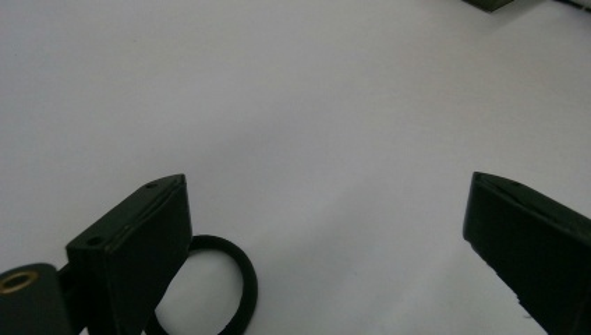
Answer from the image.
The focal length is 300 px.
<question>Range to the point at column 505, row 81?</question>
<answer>I'd say 22.7 cm.</answer>
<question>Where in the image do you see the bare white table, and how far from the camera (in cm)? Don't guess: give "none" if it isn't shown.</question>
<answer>column 279, row 105, 19.1 cm</answer>
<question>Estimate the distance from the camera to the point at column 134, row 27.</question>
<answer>23.4 cm from the camera.</answer>
